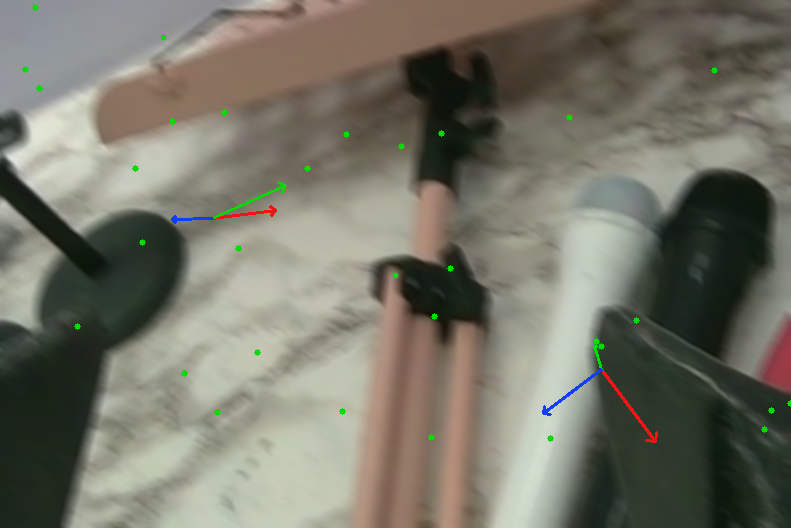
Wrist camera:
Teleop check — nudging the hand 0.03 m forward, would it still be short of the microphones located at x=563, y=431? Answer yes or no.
yes
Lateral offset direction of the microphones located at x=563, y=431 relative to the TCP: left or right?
right
